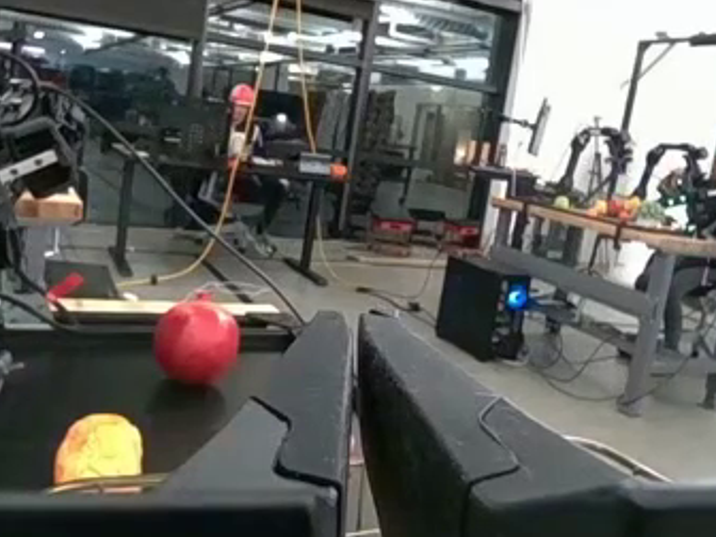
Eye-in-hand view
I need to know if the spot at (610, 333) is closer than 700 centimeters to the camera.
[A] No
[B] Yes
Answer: [B] Yes
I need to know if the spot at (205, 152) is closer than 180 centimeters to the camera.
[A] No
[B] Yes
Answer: [A] No
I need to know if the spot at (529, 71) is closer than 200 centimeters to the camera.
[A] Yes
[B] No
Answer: [B] No
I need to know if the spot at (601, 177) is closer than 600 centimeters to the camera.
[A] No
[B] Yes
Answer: [B] Yes
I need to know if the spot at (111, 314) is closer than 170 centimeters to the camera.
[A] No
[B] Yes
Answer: [B] Yes
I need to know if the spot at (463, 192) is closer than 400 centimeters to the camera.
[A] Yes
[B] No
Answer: [B] No
